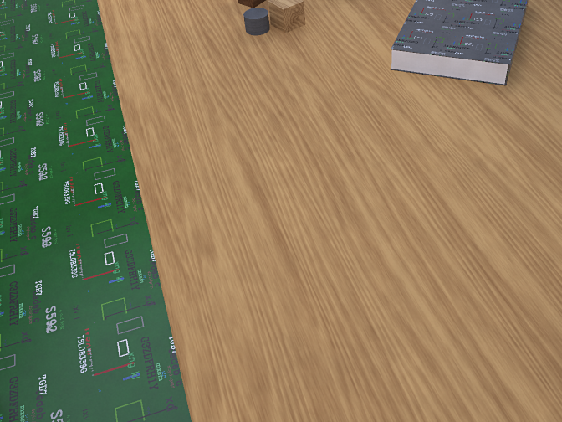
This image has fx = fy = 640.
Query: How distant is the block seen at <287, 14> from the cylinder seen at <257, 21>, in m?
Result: 0.048 m
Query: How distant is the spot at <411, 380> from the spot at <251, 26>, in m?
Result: 0.648 m
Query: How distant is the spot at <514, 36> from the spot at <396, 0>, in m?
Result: 0.246 m
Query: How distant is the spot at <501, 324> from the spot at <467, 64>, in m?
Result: 0.411 m
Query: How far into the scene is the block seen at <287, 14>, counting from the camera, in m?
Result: 0.990 m
